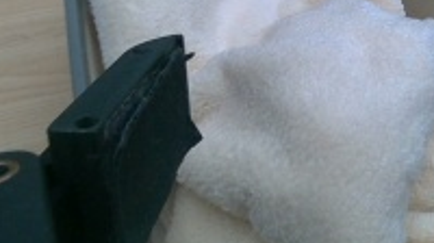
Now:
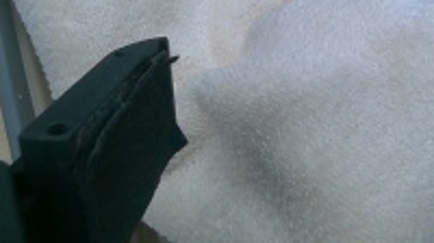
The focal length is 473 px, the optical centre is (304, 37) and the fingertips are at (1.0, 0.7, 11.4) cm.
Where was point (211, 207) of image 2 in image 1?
[223, 145]
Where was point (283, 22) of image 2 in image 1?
[294, 22]
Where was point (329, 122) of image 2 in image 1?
[325, 78]
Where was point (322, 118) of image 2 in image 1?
[320, 75]
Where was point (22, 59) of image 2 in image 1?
[87, 31]
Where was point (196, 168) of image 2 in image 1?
[212, 123]
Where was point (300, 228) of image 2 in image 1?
[296, 148]
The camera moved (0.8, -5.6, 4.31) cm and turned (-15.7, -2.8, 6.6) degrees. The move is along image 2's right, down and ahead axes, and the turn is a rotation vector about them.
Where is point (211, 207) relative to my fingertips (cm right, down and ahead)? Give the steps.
In image 1: (223, 145)
Lens distortion: small
Without the rotation = (223, 145) rotated by (15.7, 2.8, -6.6) degrees = (254, 20)
Parallax in y = 20 − 207 = -187 px
Pixels from centre = 20 − 37 = -17 px
Depth = (focal length × move down − pixels from centre × move ahead) / parallax = (473 × (-5.6) − (-17) × 4.31) / (-187) = (-2648.8 − (-73.27)) / (-187) = -2575.53 / (-187) = 13.8 cm
Right of the camera = (x − centre x) × depth / focal length = (211 − 304) × 13.8 / 473 = -2.7 cm
Down from the camera = (y − centre y) × depth / focal length = (207 − 37) × 13.8 / 473 = 5.0 cm
From the fingertips = (right, down, depth) − fingertips = (-2.7, 5.0, 13.8) − (1.0, 0.7, 11.4) = (-3.7, 4.3, 2.4) cm
Would the fingertips close on that exact spot? no
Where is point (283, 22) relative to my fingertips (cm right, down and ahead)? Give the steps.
In image 1: (294, 22)
Lens distortion: small
Without the rotation = (294, 22) rotated by (15.7, 2.8, -6.6) degrees = (308, -112)
Parallax in y = -112 − 22 = -134 px
Pixels from centre = -112 − 37 = -149 px
Depth = (focal length × move down − pixels from centre × move ahead) / parallax = (473 × (-5.6) − (-149) × 4.31) / (-134) = (-2648.8 − (-642.19)) / (-134) = -2006.61 / (-134) = 15.0 cm
Right of the camera = (x − centre x) × depth / focal length = (283 − 304) × 15.0 / 473 = -0.7 cm
Down from the camera = (y − centre y) × depth / focal length = (22 − 37) × 15.0 / 473 = -0.5 cm
From the fingertips = (right, down, depth) − fingertips = (-0.7, -0.5, 15.0) − (1.0, 0.7, 11.4) = (-1.7, -1.2, 3.6) cm
Would the fingertips close on that exact spot? no
